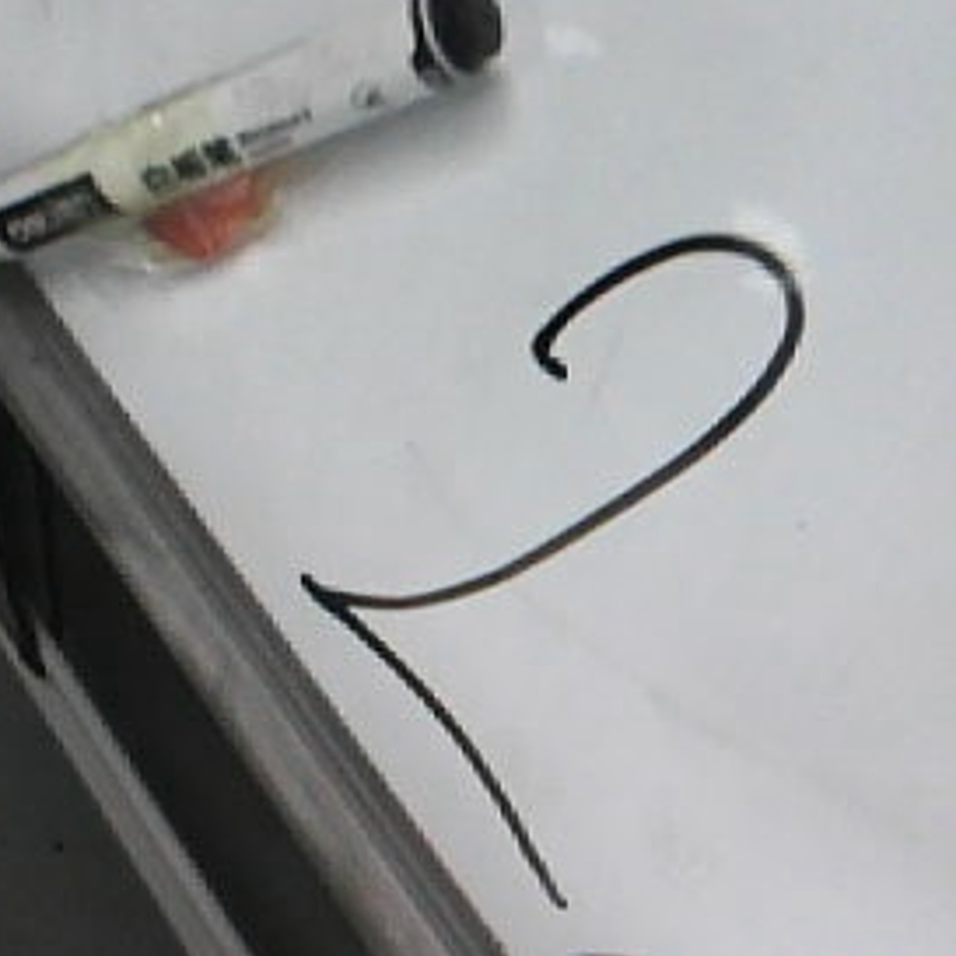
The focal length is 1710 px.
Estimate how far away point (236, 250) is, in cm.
31.7
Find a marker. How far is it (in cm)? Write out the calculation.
Pixel: (327, 85)
Edge pixels: (190, 88), (228, 175)
Apparent size = sqrt((228 - 190)^2 + (175 - 88)^2) = 95 px
Physical size: about 1.5 cm
Depth = focal length * physical size / apparent size = 1710 * 1.5 / 95 = 27.0 cm
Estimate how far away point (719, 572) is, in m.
0.263
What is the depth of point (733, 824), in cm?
26.0
